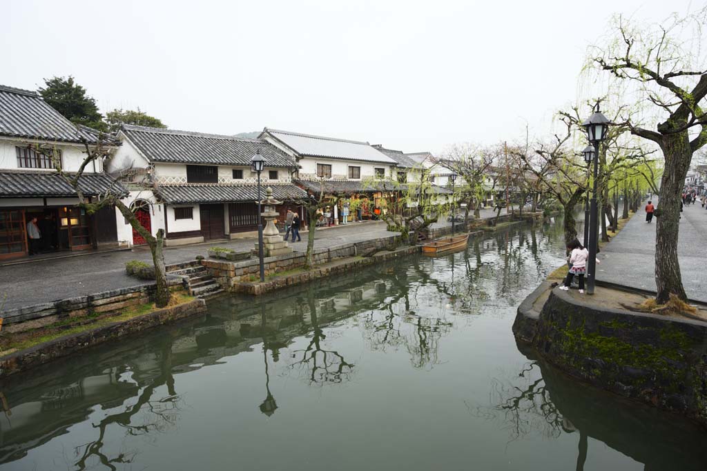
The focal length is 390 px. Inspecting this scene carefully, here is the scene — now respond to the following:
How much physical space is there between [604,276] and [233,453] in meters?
12.2

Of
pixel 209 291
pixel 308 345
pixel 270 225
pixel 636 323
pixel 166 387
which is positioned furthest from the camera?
pixel 270 225

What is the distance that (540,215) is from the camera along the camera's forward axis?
47.2m

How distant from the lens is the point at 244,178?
2722 centimetres

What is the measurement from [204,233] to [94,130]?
801cm

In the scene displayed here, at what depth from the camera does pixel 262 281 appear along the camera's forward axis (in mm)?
16562

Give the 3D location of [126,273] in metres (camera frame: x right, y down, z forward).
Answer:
(-8.90, 1.49, 15.25)

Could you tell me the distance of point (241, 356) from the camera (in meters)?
10.9

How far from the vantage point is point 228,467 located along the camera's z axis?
20.6 feet

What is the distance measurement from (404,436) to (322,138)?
33.4m

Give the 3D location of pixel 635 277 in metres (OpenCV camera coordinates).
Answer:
(9.18, 1.37, 12.68)

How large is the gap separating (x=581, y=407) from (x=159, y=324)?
39.3 ft

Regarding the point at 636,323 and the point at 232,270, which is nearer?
the point at 636,323

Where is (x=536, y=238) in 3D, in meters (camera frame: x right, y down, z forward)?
(15.71, 0.24, 33.41)

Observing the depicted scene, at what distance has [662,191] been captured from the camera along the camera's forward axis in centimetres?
905

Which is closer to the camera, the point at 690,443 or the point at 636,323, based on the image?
the point at 690,443

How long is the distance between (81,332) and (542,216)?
157 ft

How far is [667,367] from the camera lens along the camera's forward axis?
729 cm

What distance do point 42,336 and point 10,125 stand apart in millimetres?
12732

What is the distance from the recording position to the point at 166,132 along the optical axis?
25.3 metres

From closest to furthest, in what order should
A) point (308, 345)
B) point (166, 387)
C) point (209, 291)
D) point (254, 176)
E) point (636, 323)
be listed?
point (636, 323)
point (166, 387)
point (308, 345)
point (209, 291)
point (254, 176)

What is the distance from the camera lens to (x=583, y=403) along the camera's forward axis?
312 inches

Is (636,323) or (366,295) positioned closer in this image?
(636,323)
